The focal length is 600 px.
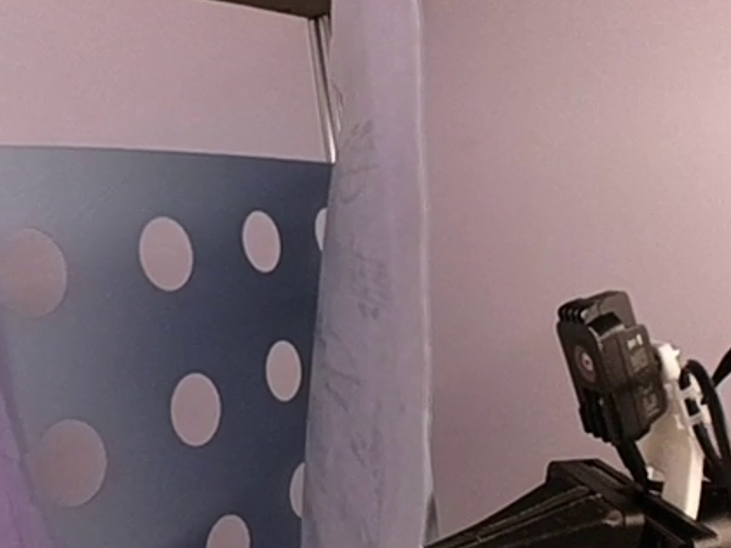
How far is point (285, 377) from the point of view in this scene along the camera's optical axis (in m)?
0.16

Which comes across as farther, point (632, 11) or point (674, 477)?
point (632, 11)

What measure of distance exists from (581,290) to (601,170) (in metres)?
0.15

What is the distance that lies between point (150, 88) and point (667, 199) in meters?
0.61

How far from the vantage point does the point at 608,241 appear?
26.67 inches

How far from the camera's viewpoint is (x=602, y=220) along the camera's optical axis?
0.68m

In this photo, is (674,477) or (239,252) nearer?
(239,252)

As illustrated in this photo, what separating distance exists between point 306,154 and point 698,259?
539 millimetres

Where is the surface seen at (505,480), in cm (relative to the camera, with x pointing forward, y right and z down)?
(82.3, 20.6, 30.3)

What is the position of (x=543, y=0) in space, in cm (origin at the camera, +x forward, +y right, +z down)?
(66.4, 21.9, -33.9)

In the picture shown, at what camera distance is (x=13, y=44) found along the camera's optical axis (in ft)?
1.64

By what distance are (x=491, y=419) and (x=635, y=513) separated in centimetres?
64.7

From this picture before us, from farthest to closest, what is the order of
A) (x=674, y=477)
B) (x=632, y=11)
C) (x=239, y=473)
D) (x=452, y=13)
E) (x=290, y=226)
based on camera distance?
(x=452, y=13) → (x=632, y=11) → (x=674, y=477) → (x=290, y=226) → (x=239, y=473)

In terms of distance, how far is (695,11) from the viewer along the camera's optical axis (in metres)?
0.56

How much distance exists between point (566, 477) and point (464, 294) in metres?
0.58

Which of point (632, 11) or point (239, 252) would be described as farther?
point (632, 11)

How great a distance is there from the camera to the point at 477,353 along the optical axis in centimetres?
81.8

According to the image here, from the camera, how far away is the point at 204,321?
0.14 metres

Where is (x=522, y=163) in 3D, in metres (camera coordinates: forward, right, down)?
(0.726, 0.198, -0.141)

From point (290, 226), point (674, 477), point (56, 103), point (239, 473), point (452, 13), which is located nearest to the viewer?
point (239, 473)

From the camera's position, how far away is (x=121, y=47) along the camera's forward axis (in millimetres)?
600

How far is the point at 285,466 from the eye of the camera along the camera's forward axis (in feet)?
0.53

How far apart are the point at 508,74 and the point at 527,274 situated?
10.19 inches
